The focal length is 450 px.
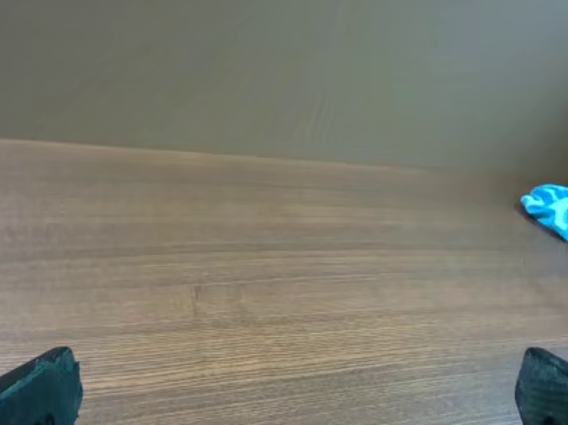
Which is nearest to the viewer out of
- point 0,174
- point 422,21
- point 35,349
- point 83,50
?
point 35,349

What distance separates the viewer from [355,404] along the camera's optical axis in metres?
0.309

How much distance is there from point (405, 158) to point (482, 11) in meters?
0.236

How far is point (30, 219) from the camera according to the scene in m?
0.423

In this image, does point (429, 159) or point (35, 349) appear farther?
point (429, 159)

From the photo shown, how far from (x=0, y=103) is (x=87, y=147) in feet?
0.335

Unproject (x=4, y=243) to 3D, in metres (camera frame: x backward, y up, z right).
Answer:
(-0.388, -0.026, -0.234)

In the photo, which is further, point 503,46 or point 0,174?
point 503,46

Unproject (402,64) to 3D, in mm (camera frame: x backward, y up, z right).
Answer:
(-637, 211, 170)

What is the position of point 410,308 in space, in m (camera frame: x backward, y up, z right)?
(-0.414, -0.089, 0.118)

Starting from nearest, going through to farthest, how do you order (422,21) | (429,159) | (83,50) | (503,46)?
(83,50), (422,21), (503,46), (429,159)

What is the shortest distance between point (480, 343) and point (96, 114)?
501 mm

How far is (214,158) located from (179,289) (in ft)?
0.909

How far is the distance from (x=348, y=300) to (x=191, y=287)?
0.138 metres

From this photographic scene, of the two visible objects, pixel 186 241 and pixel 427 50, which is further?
pixel 427 50

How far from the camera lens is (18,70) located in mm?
520

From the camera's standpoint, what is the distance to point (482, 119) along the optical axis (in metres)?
0.724

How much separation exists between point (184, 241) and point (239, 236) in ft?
0.183

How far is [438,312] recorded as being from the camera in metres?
0.417

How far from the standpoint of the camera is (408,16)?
0.600 m

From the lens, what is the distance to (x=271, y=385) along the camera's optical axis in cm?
31.2

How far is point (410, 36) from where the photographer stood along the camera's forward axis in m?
0.618

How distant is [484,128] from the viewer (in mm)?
737
